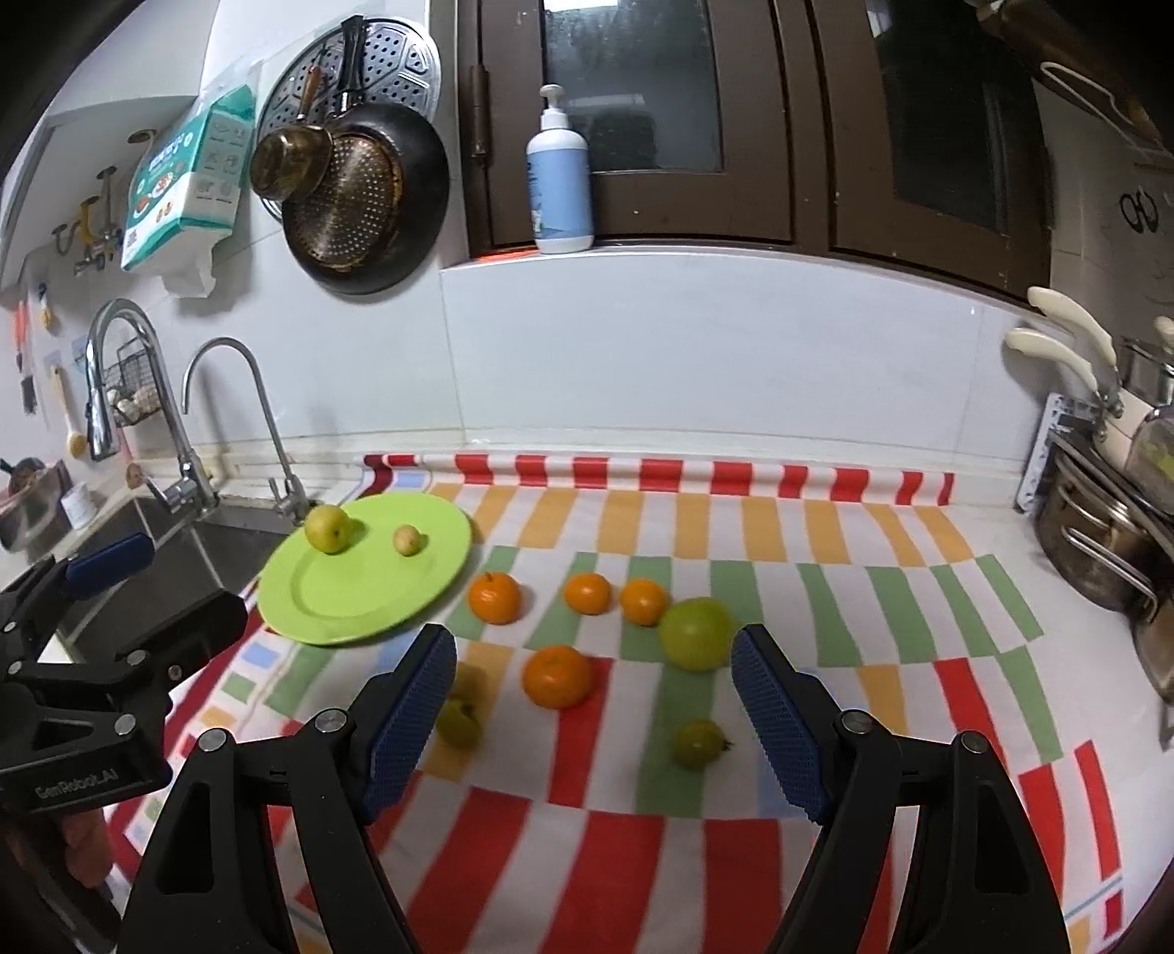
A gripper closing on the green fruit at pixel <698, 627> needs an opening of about 4.9 cm.
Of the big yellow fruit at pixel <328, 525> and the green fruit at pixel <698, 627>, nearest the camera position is the green fruit.
